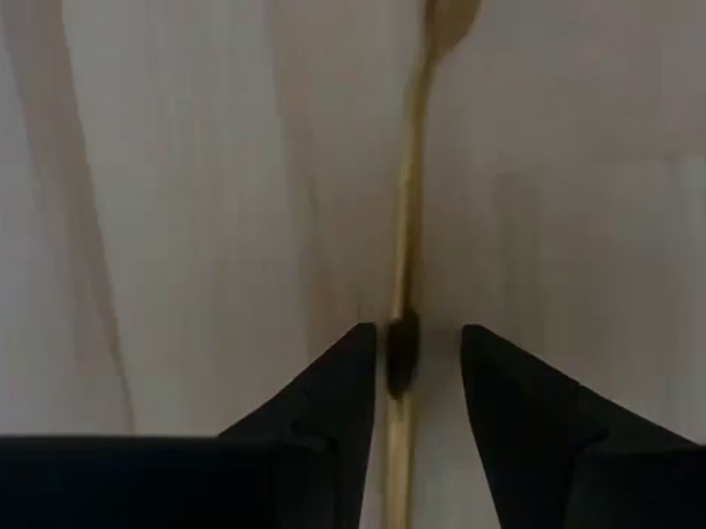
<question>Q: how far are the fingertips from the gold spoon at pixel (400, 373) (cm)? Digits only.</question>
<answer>1.1</answer>
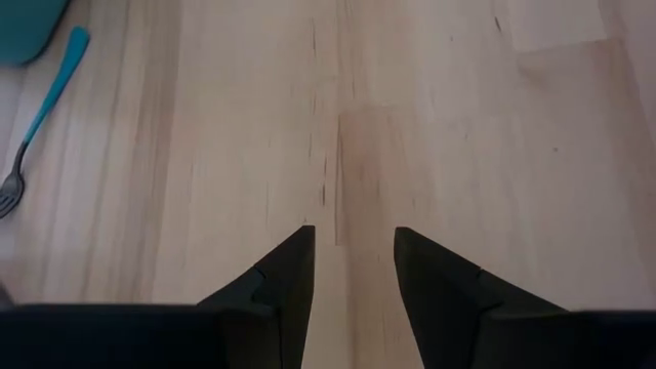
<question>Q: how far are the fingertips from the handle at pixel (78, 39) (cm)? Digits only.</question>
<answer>28.1</answer>
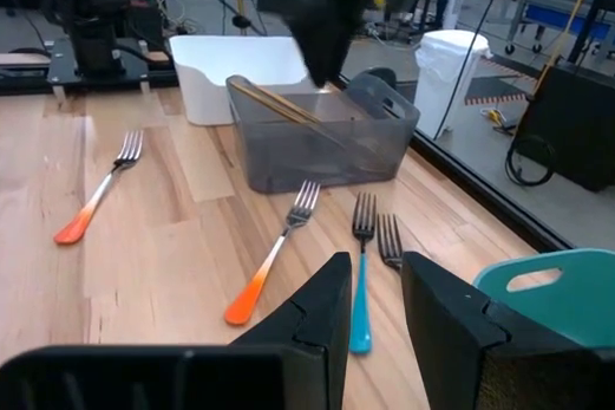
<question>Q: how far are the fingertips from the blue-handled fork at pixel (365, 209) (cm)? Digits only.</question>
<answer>29.0</answer>
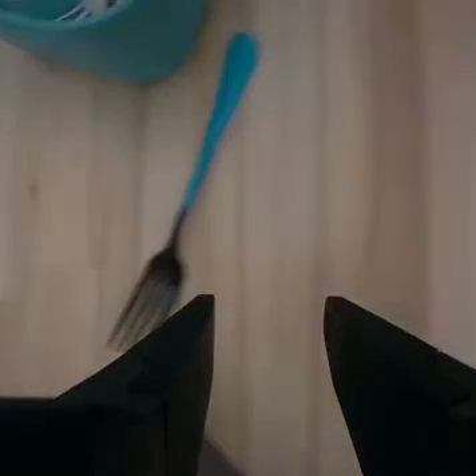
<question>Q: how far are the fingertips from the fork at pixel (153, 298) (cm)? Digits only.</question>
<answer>12.2</answer>
